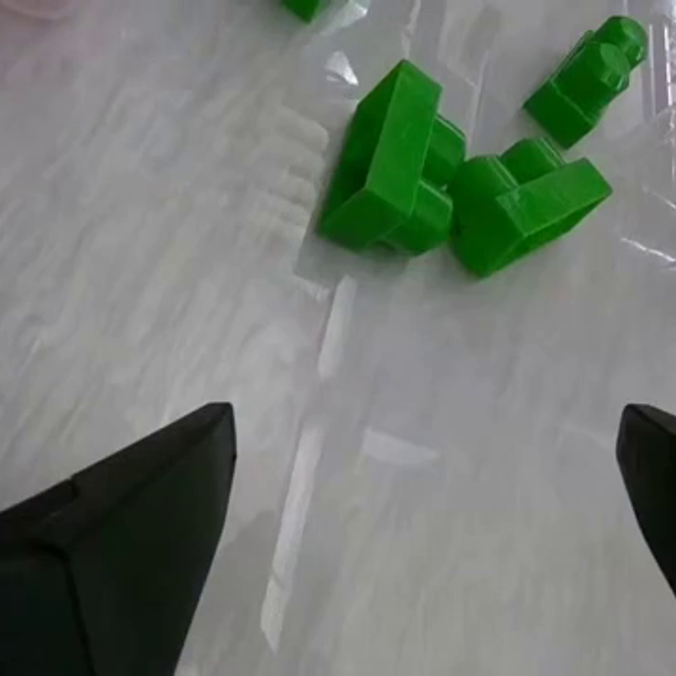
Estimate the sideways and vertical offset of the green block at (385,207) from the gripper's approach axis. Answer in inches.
0.2 inches left / 1.1 inches up
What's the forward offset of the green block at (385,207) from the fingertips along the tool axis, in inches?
Roughly 3.9 inches
